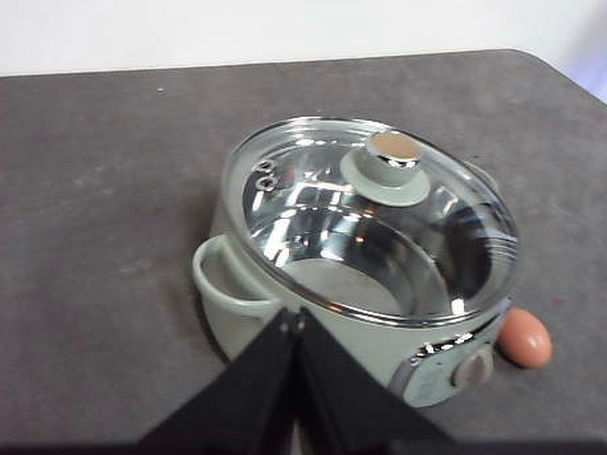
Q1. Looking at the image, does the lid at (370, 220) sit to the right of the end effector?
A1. Yes.

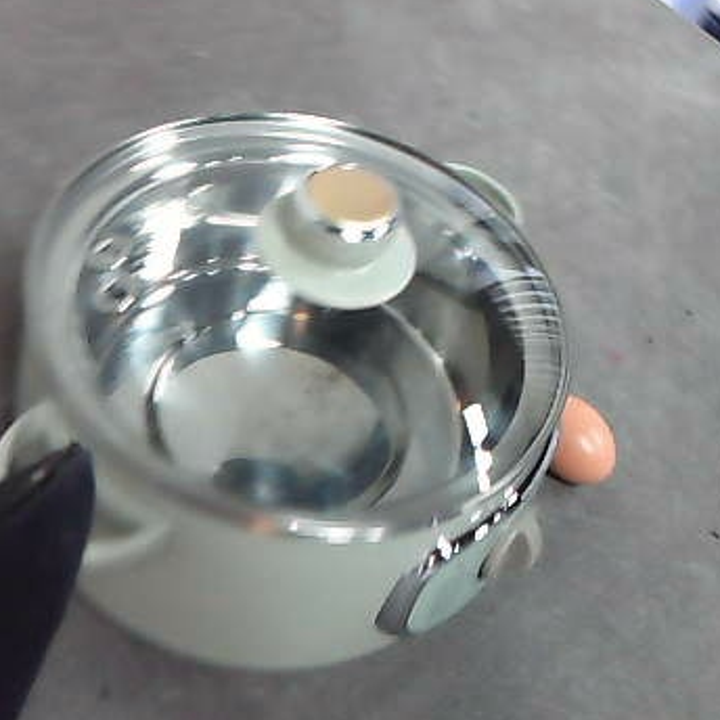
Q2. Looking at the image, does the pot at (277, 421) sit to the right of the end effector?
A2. No.

